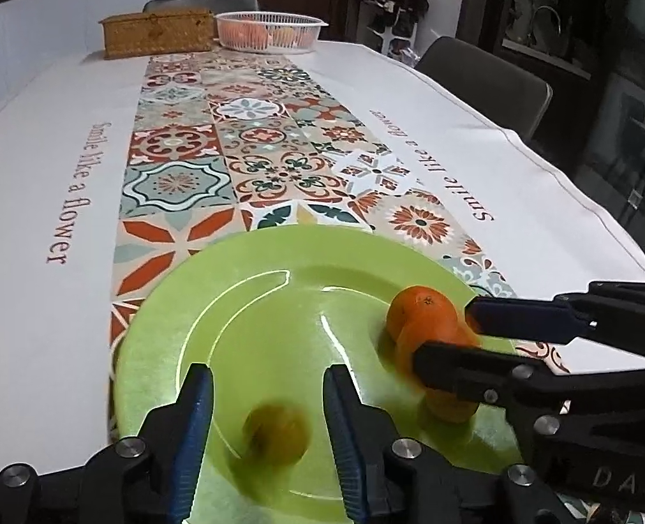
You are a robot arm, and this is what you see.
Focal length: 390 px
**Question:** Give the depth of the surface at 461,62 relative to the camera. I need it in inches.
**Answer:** It's roughly 28.6 inches from the lens.

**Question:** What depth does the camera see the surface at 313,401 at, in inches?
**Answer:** It's roughly 7.4 inches from the lens.

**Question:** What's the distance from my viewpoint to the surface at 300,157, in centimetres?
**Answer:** Depth: 39.3 centimetres.

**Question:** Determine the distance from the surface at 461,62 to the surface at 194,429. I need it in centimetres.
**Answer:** The distance is about 86.0 centimetres.

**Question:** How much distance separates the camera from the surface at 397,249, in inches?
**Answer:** 10.5 inches, roughly.

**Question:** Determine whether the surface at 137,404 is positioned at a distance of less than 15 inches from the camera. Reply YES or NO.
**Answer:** YES

